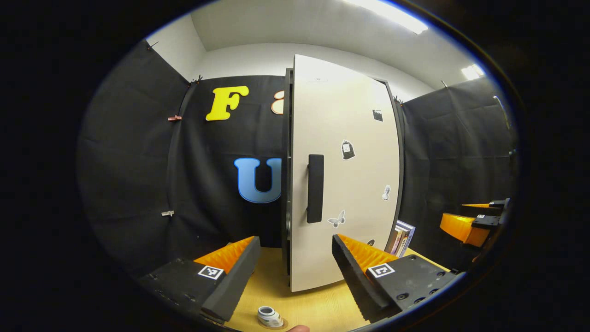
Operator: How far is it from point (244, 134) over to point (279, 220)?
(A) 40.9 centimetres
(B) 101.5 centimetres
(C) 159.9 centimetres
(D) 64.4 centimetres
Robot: (D) 64.4 centimetres
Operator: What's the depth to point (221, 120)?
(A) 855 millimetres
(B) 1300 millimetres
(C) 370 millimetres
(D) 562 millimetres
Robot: (A) 855 millimetres
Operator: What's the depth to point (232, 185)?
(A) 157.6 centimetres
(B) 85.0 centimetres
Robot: (B) 85.0 centimetres
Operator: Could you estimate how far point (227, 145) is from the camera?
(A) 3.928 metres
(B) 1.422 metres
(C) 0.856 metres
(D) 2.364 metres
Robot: (C) 0.856 metres
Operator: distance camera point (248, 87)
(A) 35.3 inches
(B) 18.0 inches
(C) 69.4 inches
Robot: (A) 35.3 inches
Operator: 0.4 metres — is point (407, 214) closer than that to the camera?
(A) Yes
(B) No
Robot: (B) No
